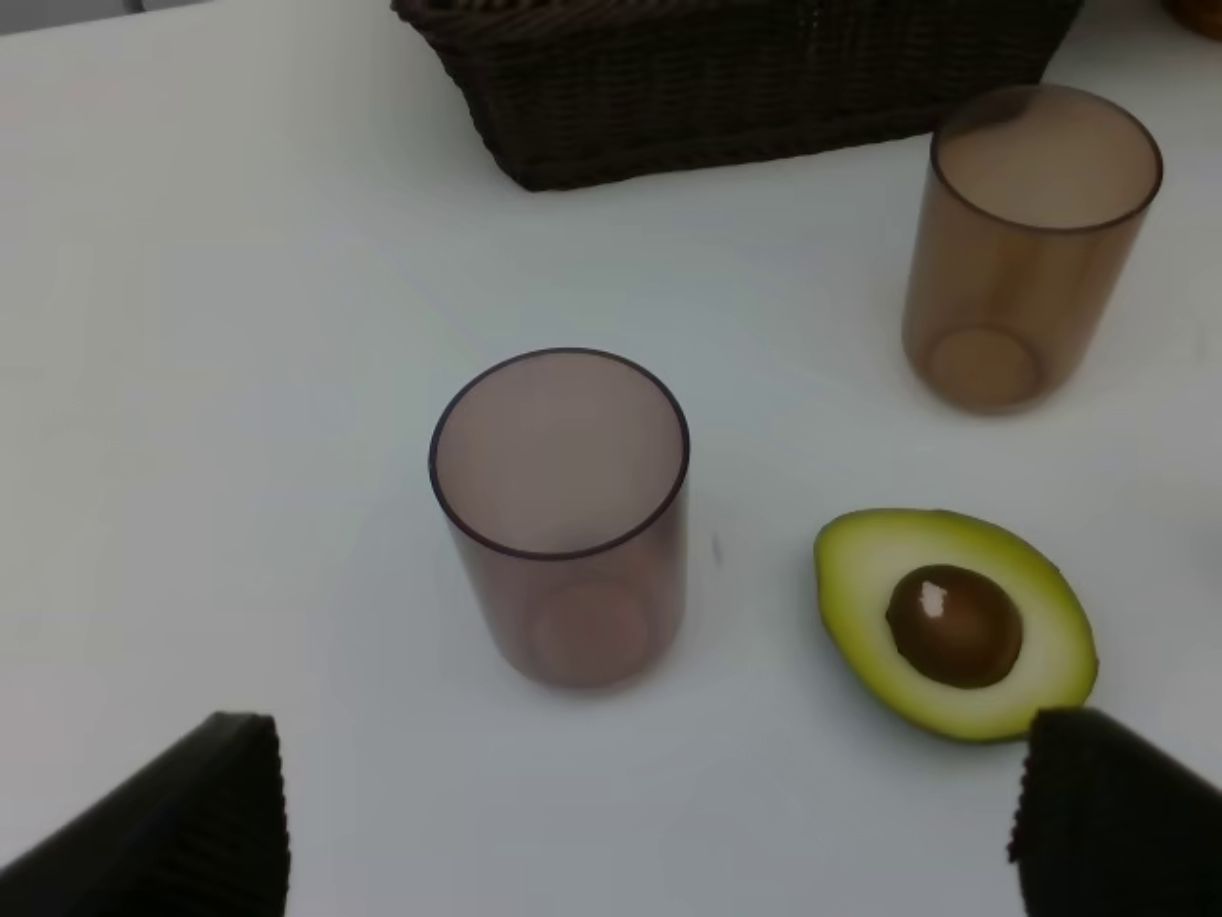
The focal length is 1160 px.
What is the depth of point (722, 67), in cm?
47.2
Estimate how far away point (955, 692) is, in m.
0.341
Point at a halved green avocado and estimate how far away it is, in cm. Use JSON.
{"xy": [953, 619], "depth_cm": 34.1}
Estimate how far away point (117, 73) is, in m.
0.588
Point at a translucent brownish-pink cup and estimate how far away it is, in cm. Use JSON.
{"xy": [562, 518], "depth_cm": 39.7}
